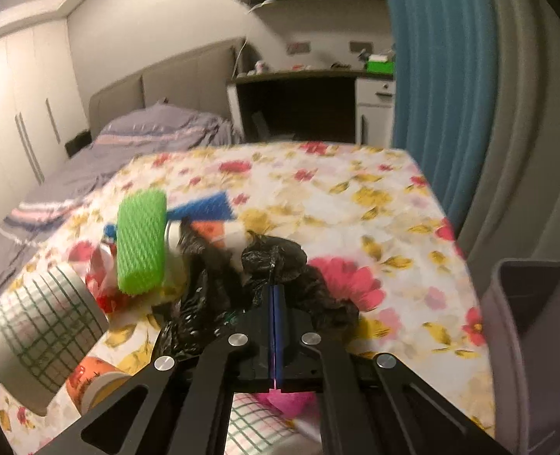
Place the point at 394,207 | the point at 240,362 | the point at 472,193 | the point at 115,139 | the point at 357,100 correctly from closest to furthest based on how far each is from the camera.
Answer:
the point at 240,362 < the point at 394,207 < the point at 472,193 < the point at 357,100 < the point at 115,139

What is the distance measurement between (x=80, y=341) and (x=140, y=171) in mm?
585

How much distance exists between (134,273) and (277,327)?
0.150m

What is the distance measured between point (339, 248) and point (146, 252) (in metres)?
0.206

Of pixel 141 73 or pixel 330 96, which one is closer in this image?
pixel 330 96

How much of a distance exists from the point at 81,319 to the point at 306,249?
235mm

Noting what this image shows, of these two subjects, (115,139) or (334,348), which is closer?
(334,348)

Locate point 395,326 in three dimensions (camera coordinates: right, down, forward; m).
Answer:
(0.106, 0.090, 0.187)

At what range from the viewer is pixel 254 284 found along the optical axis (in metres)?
0.152

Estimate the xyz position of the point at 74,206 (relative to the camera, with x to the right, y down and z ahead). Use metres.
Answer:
(-0.847, -0.095, 0.716)

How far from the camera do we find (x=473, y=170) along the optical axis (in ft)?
1.215

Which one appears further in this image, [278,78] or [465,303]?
[278,78]

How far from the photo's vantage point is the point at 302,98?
4.381ft

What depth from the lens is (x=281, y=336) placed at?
0.076m

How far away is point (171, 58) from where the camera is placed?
144.5 cm

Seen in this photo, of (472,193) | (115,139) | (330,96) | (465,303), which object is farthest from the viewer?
(115,139)

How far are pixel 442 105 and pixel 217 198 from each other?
26.84 inches

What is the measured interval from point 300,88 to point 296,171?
1.145 meters

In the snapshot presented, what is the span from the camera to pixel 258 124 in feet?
4.922

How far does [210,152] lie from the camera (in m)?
0.587

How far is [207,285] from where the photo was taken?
0.477 feet

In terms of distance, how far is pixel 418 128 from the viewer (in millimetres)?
744

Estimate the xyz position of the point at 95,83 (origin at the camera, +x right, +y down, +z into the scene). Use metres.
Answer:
(-1.980, -1.598, 1.653)
